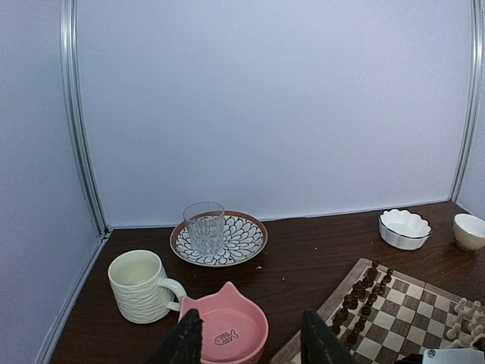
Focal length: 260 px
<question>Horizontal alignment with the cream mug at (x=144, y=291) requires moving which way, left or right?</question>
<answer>That's left.</answer>
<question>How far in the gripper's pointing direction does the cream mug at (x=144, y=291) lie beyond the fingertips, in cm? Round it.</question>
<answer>Close to 18 centimeters.</answer>
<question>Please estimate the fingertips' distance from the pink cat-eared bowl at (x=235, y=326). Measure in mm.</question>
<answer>It measures 299 millimeters.</answer>
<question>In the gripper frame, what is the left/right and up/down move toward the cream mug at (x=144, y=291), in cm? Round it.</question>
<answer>The gripper should go 16 centimeters to the left and 19 centimeters down.</answer>
